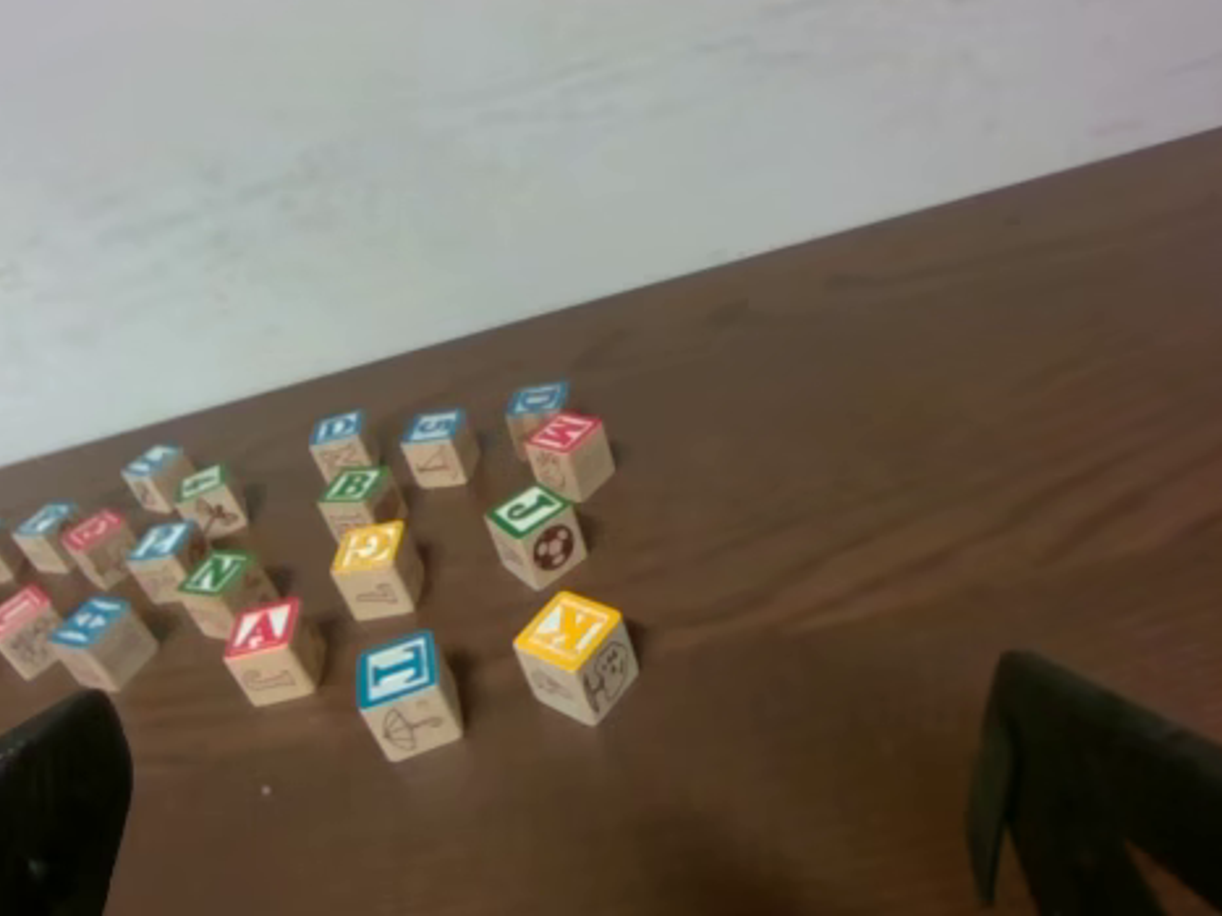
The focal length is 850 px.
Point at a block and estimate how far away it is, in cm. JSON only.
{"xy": [576, 655], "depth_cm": 29.2}
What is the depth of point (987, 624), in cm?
29.1
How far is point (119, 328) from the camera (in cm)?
62.1
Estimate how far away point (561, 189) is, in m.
0.579
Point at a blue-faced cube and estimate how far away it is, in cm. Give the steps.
Position in the image: (105, 645)
Endpoints: (74, 613), (135, 674)
Size in the image = sqrt((135 - 74)^2 + (674 - 613)^2) = 86 px
Real size: about 4.1 cm
Distance = focal length * real size / size in the image = 850 * 4.1 / 86 = 40.5 cm
